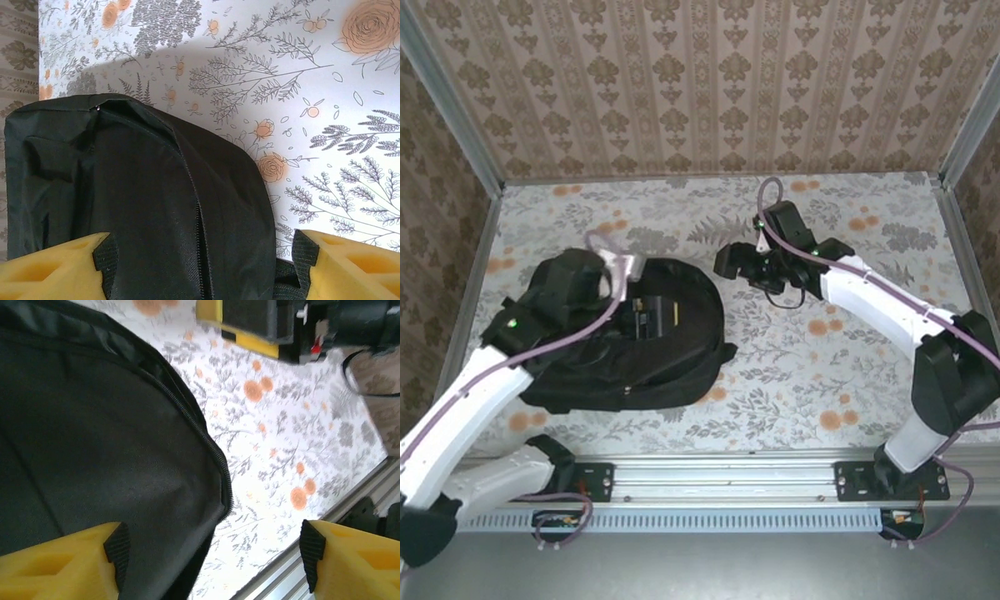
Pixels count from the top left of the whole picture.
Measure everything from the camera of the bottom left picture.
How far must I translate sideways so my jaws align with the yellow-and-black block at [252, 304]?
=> Right: 24 mm.
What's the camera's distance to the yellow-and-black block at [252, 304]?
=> 167 mm.
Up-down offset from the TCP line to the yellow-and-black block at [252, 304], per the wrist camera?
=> Up: 73 mm.
